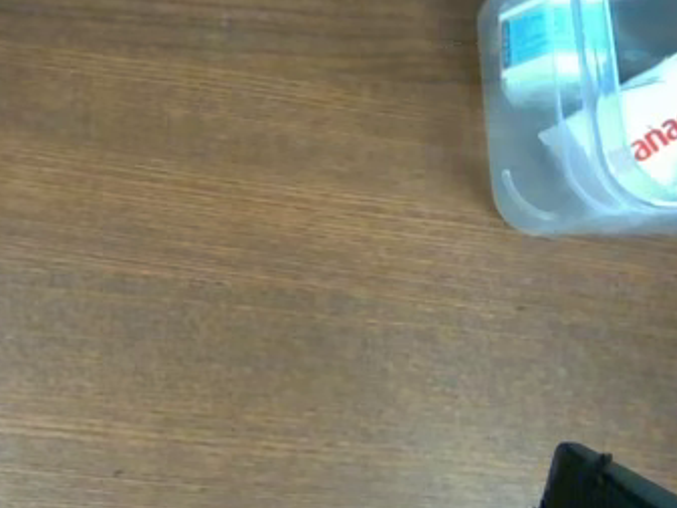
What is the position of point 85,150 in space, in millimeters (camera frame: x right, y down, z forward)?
(-109, -45, 269)

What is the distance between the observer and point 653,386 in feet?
1.006

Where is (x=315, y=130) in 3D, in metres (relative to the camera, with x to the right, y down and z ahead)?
(-0.011, -0.055, 0.292)

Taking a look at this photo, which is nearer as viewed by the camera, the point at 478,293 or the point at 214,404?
the point at 214,404

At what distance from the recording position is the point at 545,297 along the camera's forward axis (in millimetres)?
302

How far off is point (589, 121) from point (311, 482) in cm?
17.0

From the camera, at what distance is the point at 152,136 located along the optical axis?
276 mm

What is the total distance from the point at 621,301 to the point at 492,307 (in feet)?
0.192

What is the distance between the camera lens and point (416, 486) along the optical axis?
0.914ft

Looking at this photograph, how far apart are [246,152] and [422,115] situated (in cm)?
8.1

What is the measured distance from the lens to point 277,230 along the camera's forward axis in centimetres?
28.2

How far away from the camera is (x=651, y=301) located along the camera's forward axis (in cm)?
31.2

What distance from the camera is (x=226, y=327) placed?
0.890ft

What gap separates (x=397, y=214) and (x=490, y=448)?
10.6 cm

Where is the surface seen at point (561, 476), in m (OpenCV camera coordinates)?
(0.030, 0.031, 0.097)

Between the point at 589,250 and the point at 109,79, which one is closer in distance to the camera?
the point at 109,79

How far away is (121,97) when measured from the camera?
27.6 centimetres

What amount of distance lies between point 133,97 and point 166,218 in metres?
0.056

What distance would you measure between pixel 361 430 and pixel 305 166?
0.377ft

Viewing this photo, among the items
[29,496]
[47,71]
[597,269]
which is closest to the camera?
[29,496]

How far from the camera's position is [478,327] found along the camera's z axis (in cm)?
29.4

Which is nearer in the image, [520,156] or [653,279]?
[520,156]

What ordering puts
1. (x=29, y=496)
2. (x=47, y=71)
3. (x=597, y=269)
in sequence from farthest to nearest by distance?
(x=597, y=269) > (x=47, y=71) > (x=29, y=496)
